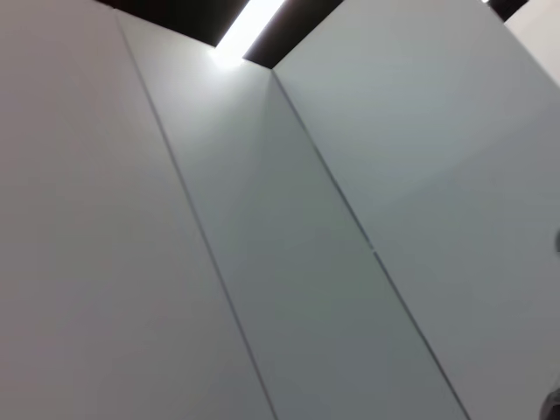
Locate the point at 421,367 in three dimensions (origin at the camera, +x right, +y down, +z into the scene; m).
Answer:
(0.246, 0.259, 0.897)

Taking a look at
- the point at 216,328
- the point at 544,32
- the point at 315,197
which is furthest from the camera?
the point at 544,32

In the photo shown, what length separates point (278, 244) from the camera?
0.84 meters

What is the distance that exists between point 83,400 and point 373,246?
68.3cm

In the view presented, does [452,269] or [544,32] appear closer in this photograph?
[452,269]

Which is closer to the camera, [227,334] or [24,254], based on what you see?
[24,254]

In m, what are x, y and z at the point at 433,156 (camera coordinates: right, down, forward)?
(0.298, -0.105, 1.000)

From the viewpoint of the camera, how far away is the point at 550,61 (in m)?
2.05

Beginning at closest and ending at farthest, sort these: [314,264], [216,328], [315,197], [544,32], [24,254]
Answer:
1. [24,254]
2. [216,328]
3. [314,264]
4. [315,197]
5. [544,32]

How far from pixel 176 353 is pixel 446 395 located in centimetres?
53.1

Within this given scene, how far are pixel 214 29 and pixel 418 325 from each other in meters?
2.29

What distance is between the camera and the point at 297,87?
125.5cm

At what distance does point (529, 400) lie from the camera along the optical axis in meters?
0.83

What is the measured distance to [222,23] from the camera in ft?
9.27

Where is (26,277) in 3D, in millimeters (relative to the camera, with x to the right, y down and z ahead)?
(-235, 62, 512)

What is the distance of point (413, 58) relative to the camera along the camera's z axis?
3.481 feet

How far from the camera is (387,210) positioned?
3.410ft

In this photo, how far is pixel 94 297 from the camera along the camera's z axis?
54.8 centimetres

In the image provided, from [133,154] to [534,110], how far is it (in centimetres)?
65.6

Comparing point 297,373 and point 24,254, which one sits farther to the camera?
point 297,373

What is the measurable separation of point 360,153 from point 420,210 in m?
0.18

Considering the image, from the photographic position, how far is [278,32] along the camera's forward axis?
288.6cm

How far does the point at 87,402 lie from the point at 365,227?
69.5cm
